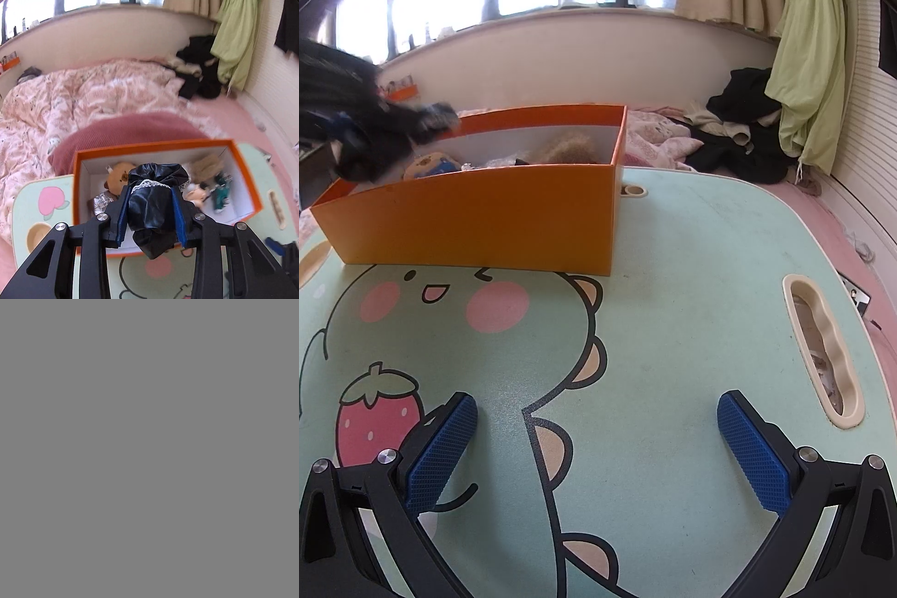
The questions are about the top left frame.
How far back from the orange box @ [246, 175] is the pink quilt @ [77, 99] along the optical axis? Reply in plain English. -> Roughly 45 centimetres farther from the camera.
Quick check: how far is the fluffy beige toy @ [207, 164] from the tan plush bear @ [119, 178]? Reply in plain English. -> 13 centimetres
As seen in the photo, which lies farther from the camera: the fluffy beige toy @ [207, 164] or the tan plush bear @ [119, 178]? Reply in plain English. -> The fluffy beige toy lies farther out.
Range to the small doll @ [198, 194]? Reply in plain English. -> 18 centimetres, roughly.
